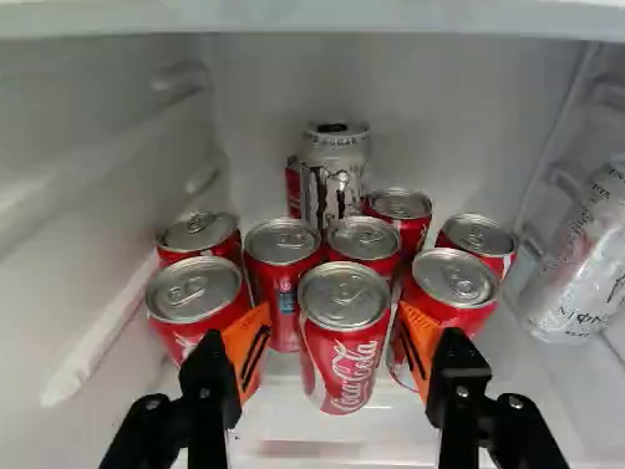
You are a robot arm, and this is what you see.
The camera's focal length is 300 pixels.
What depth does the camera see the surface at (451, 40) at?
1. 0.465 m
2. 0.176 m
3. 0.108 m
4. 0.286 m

4

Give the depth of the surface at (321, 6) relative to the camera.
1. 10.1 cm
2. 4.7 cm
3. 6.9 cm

3

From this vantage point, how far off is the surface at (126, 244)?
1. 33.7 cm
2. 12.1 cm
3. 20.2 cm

3

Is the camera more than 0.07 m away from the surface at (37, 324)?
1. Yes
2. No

1

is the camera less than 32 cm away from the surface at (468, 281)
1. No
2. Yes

2

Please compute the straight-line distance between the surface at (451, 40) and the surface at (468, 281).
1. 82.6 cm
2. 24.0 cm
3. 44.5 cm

2

